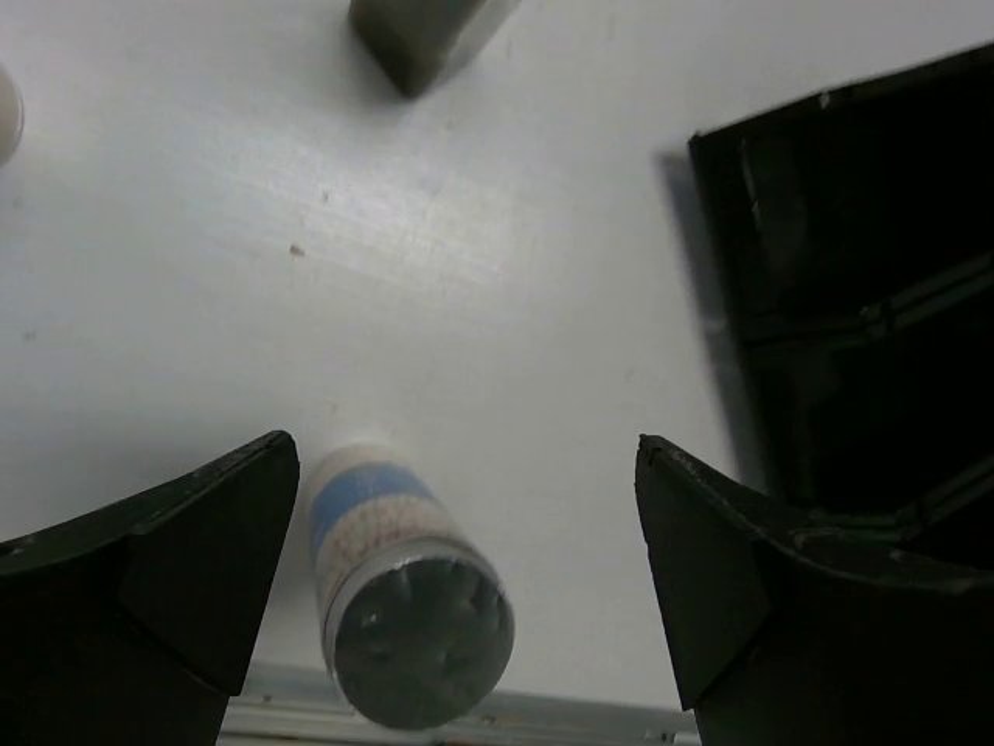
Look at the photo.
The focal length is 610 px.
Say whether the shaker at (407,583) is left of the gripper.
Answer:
yes
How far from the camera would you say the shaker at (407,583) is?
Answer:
Its depth is about 7 inches.
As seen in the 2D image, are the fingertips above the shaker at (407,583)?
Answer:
Yes.
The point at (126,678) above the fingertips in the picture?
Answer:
No.
